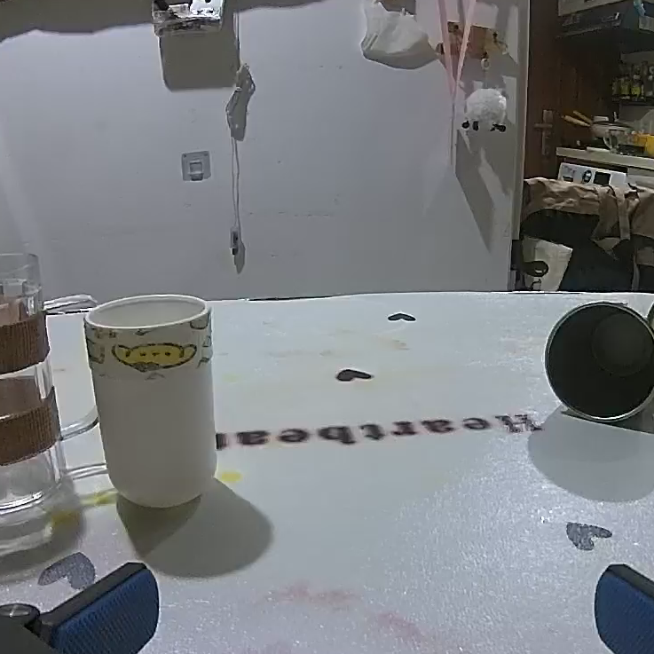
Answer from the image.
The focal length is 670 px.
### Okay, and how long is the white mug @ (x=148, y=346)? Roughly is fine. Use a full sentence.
In real life, the white mug @ (x=148, y=346) is about 0.11m long.

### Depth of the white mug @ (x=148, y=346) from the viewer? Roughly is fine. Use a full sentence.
As far as I can tell, the white mug @ (x=148, y=346) is 0.29m from the camera.

